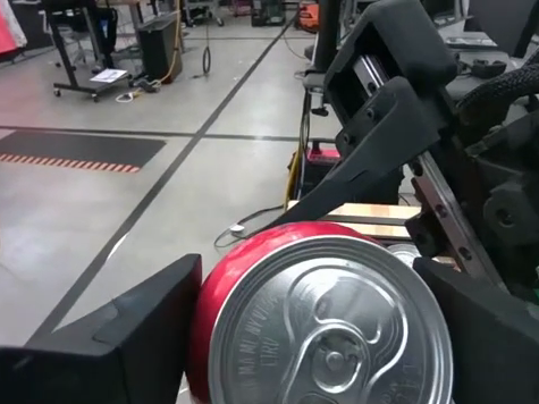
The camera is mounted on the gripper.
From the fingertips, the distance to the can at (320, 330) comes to 3.3 cm.
